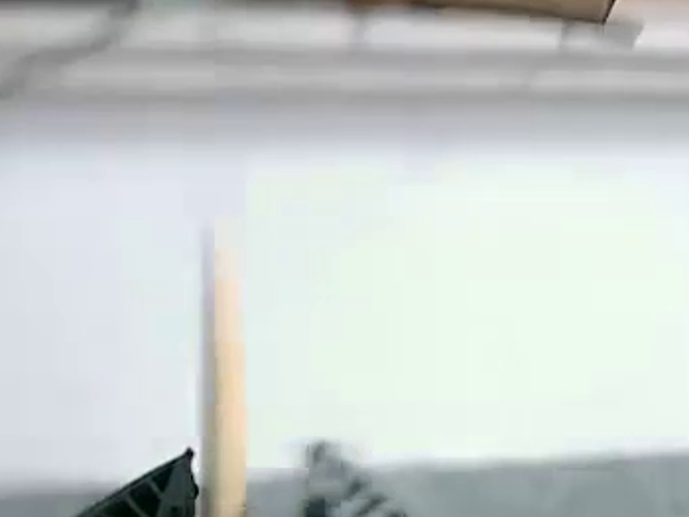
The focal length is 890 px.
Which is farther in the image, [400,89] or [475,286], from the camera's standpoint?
[475,286]

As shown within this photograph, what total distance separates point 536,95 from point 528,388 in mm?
191

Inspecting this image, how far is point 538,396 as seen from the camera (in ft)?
1.926

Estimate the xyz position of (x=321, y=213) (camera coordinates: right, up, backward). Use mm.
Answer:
(-13, 25, -501)

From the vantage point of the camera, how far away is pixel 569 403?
59.5 cm

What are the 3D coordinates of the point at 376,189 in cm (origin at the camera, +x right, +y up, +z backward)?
(1.8, 3.8, -50.2)

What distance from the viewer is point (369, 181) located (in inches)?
19.63

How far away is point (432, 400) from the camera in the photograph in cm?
57.2

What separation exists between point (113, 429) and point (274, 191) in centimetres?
18.1

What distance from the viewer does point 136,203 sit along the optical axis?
0.476 metres

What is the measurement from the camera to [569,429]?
0.605 meters

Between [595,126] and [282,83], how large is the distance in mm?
176

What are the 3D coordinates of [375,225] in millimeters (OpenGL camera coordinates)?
(17, 19, -511)

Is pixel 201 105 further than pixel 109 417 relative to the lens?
No

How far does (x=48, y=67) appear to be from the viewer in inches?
17.06

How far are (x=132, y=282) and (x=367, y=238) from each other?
13.5cm

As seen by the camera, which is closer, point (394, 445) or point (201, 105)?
point (201, 105)

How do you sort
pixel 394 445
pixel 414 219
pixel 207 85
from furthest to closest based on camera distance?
pixel 394 445
pixel 414 219
pixel 207 85

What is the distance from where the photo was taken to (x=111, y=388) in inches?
20.44

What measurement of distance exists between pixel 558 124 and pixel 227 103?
0.591 ft

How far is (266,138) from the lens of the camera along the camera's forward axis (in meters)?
0.478

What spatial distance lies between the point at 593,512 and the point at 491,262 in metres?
0.173

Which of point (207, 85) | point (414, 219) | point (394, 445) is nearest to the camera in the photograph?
point (207, 85)
